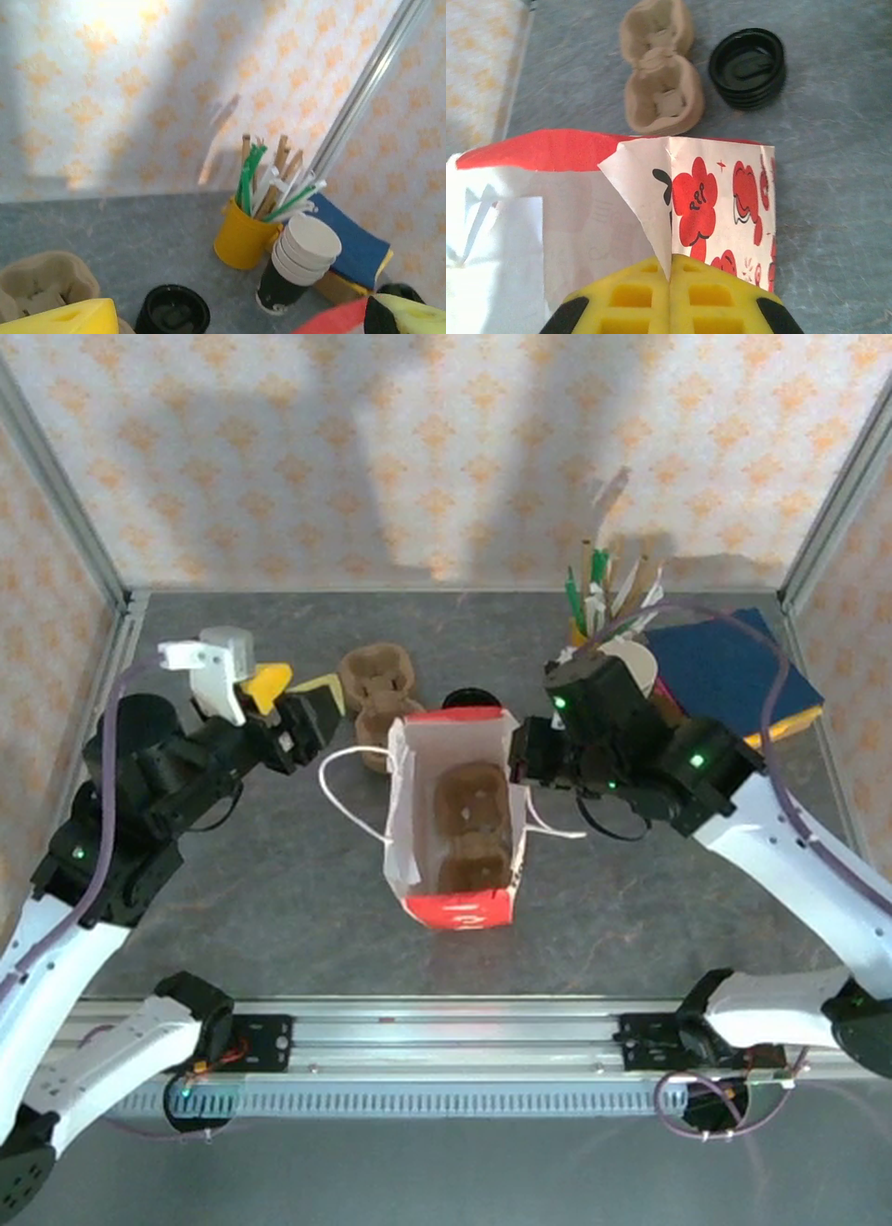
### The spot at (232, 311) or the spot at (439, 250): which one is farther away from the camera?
The spot at (439, 250)

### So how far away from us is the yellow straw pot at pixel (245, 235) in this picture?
62.1 centimetres

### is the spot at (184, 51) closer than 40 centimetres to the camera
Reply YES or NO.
NO

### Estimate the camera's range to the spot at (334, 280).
64.7 centimetres

